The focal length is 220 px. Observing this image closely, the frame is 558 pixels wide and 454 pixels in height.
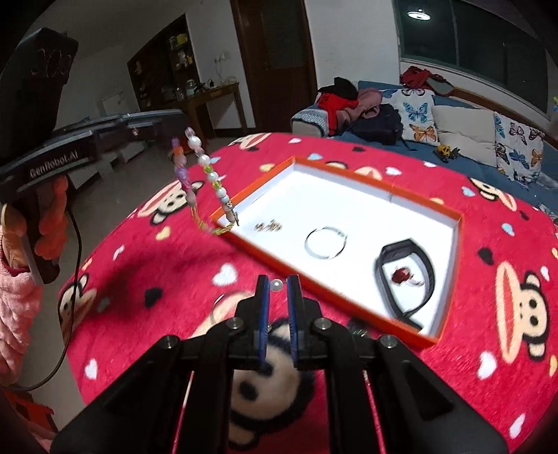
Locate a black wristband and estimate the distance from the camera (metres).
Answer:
(406, 276), 0.193 metres

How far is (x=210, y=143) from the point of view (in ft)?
9.061

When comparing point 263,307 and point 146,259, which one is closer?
point 263,307

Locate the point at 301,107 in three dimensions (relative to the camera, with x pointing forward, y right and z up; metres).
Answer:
(2.112, 0.244, 1.341)

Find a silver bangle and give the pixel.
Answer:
[325,243]

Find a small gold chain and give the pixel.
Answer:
(267, 226)

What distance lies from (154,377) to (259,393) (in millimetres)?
136

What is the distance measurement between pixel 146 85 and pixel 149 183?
289.7 cm

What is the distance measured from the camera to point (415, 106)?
1.159m

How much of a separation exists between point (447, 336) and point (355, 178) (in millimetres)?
254

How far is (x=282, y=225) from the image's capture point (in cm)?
28.7

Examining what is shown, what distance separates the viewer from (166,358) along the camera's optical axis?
56mm

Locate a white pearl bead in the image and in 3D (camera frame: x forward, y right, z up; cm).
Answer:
(276, 285), at (13.4, -0.2, -3.7)

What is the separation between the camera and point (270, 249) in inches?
10.22

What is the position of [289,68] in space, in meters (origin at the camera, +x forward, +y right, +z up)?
(1.865, 0.105, 1.729)

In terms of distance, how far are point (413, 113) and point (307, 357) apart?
173.2 centimetres

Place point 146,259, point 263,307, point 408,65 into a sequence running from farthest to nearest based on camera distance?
point 408,65, point 146,259, point 263,307

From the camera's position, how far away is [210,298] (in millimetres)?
221

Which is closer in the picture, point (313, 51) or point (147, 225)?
point (147, 225)

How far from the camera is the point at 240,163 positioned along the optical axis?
46.0 cm

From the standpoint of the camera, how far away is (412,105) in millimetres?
1169
